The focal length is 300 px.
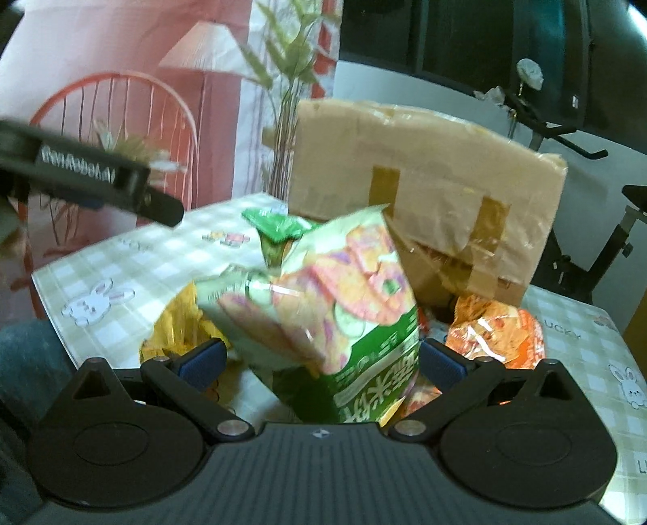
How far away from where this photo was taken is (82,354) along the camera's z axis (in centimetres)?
21.7

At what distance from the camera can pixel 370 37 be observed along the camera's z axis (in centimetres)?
115.7

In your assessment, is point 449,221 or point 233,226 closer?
point 449,221

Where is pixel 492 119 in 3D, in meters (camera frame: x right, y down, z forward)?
(0.942, -0.814, 1.321)

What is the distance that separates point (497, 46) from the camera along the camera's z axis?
4.001 feet

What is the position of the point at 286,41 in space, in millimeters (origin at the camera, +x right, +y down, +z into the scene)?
(-92, -600, 633)

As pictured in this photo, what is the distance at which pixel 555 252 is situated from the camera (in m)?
0.906

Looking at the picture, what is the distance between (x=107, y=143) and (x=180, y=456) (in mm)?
580

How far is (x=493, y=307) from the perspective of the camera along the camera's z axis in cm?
22.6

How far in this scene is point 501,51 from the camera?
123.1 centimetres

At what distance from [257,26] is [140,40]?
304mm

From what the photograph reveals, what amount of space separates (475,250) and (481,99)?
1.545 metres

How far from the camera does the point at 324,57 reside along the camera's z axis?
762 millimetres

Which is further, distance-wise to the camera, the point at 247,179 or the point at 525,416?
the point at 247,179

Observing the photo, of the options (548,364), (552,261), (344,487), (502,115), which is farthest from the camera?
(502,115)

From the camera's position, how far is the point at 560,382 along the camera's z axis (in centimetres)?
6.3

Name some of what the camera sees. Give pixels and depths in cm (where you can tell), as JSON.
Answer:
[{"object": "pink-and-green bag", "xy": [336, 307]}, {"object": "orange bag", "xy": [497, 335], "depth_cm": 20.5}]

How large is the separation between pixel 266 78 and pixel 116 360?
707 millimetres
